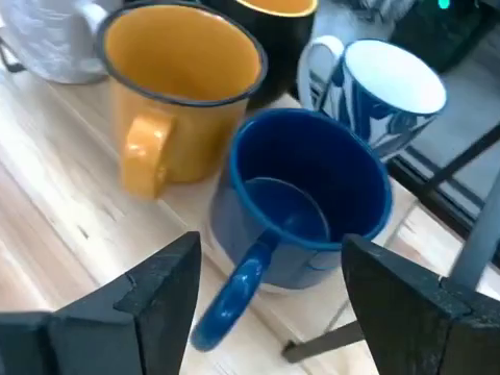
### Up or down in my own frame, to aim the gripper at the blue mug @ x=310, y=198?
down

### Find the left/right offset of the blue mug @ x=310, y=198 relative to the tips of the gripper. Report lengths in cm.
right 4.5 cm

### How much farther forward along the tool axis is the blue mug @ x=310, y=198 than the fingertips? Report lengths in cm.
16.0 cm

